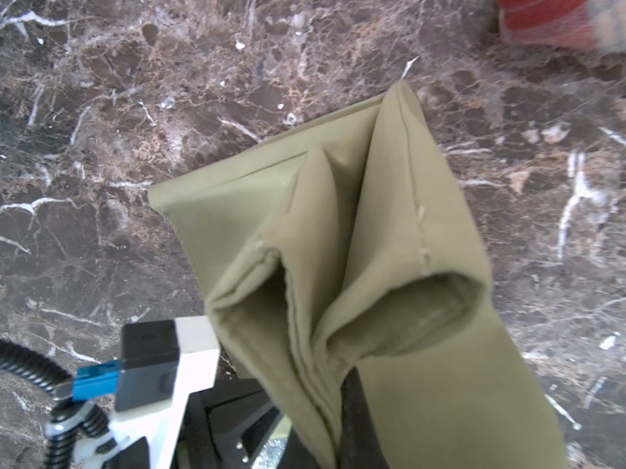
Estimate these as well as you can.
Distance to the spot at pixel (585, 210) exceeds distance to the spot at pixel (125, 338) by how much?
roughly 2.5 cm
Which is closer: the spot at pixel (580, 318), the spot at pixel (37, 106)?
the spot at pixel (580, 318)
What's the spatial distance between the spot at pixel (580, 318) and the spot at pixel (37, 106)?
roughly 51.0 cm
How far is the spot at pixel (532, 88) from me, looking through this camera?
roughly 16.7 cm
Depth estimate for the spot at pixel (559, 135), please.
roughly 16.6 cm
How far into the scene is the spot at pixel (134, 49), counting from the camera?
roughly 24.5 cm
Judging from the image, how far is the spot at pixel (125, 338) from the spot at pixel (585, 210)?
roughly 29.3 cm
